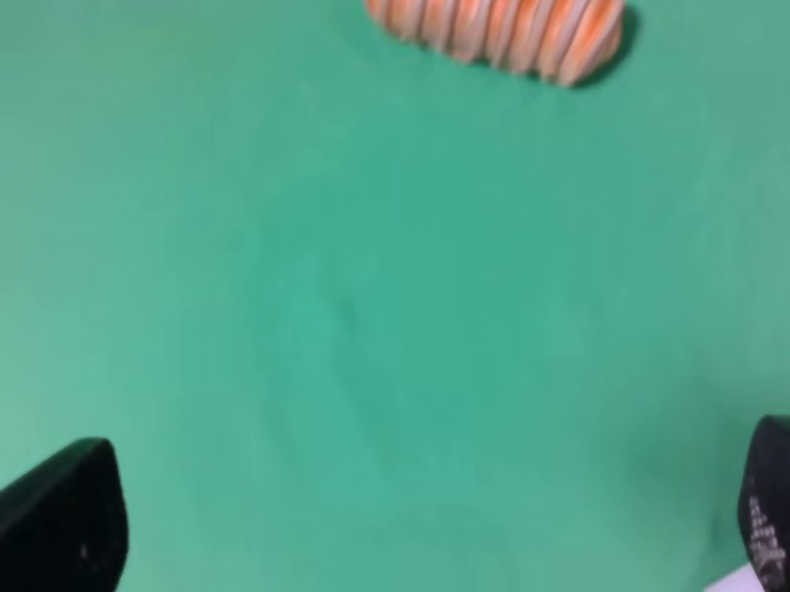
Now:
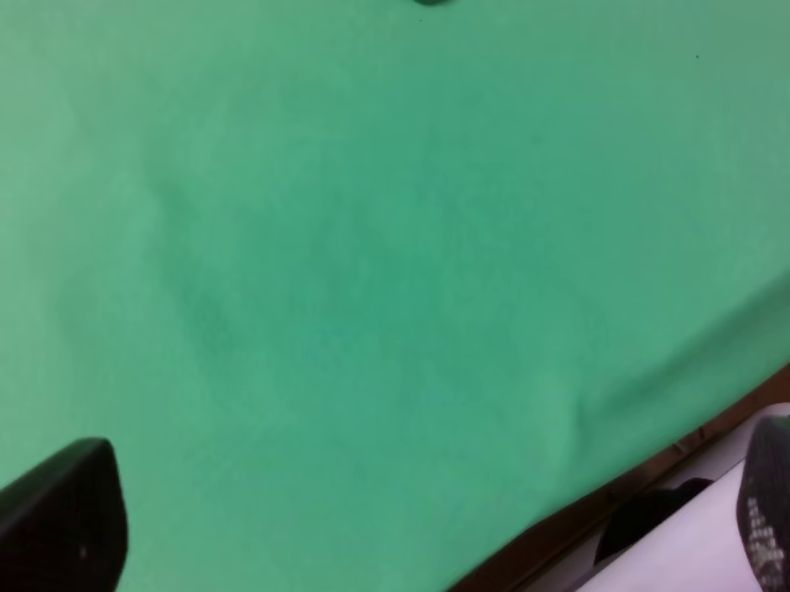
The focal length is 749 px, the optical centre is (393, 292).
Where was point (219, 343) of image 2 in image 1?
[388, 440]
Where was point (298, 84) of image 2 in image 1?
[448, 178]
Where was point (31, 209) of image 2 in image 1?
[228, 315]
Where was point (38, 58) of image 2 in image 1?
[218, 164]
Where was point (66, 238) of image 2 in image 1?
[258, 343]
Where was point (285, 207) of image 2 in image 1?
[440, 309]
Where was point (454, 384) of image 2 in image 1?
[595, 483]
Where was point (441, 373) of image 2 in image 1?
[582, 473]
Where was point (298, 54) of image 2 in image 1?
[448, 145]
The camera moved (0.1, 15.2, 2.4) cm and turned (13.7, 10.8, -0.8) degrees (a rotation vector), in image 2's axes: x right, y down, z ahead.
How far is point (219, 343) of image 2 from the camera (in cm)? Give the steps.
Match in image 1: (388, 440)
Lens distortion: small
With the camera's turn undone = (388, 440) rotated by (-13.7, -10.8, 0.8) degrees = (234, 644)
Parallax in y = 644 - 343 = 301 px
Pixels from centre = 644 - 292 = 352 px
Depth = (focal length · move down - pixels from centre · move ahead) / parallax = (749 · 15.2 - 352 · 2.4) / 301 = (11384.8 - 844.8) / 301 = 10540 / 301 = 35.0 cm
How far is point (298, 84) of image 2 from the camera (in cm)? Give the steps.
Match in image 1: (448, 178)
Lens distortion: small
With the camera's turn undone = (448, 178) rotated by (-13.7, -10.8, 0.8) degrees = (306, 358)
Parallax in y = 358 - 84 = 274 px
Pixels from centre = 358 - 292 = 66 px
Depth = (focal length · move down - pixels from centre · move ahead) / parallax = (749 · 15.2 - 66 · 2.4) / 274 = (11384.8 - 158.4) / 274 = 11226.4 / 274 = 41.0 cm
